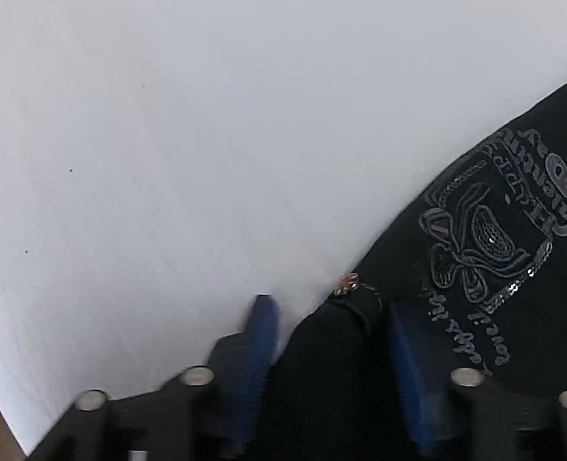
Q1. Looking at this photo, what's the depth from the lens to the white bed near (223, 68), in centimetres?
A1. Approx. 17.8 centimetres.

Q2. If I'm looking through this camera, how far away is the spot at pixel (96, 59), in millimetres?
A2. Approx. 175 millimetres.

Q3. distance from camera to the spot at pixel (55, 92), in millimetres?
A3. Approx. 168 millimetres.

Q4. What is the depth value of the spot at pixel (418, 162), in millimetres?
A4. Approx. 170 millimetres.

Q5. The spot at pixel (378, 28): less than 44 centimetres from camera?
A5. Yes.

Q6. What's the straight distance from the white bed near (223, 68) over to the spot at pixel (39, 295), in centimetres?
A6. Approx. 14.2 centimetres.

